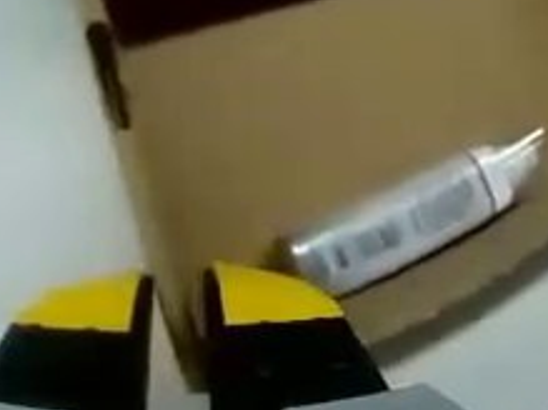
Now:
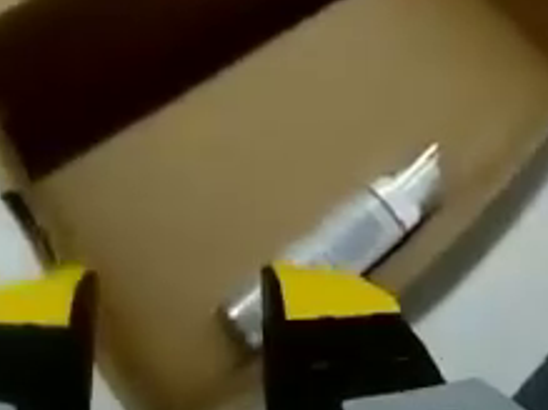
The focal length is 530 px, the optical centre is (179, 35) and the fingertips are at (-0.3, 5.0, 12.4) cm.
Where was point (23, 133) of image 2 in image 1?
out of view
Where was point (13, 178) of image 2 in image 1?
[103, 13]
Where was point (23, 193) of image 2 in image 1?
[111, 38]
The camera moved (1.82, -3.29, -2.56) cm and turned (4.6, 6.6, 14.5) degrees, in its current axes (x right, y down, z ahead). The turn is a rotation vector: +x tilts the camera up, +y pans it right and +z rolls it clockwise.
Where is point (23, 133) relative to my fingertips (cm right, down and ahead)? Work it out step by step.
Match in image 1: out of view, so can't triangulate
Depth by eye ≈ 23.3 cm
Right of the camera ≈ -7.2 cm
Down from the camera ≈ 4.5 cm
From the fingertips = (right, down, depth) - fingertips = (-7.2, 4.5, 23.3) - (-0.3, 5.0, 12.4) = (-6.9, -0.5, 10.9) cm
Between the fingers? no
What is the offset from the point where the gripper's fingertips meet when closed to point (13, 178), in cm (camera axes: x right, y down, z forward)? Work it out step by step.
Match in image 1: (103, 13)
Lens distortion: too large to triangulate
Depth by eye ≈ 16.1 cm
Right of the camera ≈ -5.4 cm
Down from the camera ≈ 4.6 cm
From the fingertips = (right, down, depth) - fingertips = (-5.4, 4.6, 16.1) - (-0.3, 5.0, 12.4) = (-5.1, -0.4, 3.7) cm
Between the fingers? no
